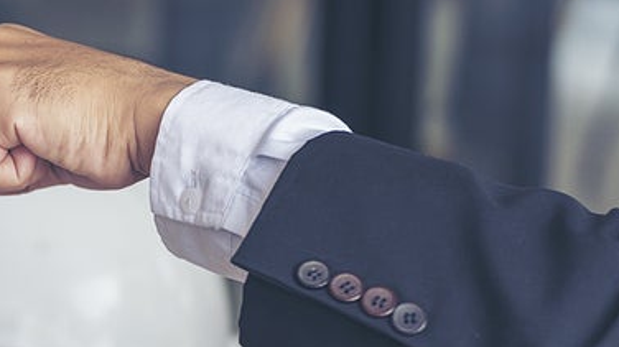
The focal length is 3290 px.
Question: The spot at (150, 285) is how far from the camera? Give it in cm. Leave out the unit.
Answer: 200.2

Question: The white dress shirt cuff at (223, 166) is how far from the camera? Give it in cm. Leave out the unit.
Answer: 148.2

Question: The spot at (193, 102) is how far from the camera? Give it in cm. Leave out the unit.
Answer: 149.8

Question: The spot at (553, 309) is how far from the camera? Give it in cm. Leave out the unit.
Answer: 141.3

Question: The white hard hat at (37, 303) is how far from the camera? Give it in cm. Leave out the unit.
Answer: 195.8

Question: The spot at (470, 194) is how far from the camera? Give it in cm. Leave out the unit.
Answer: 143.4

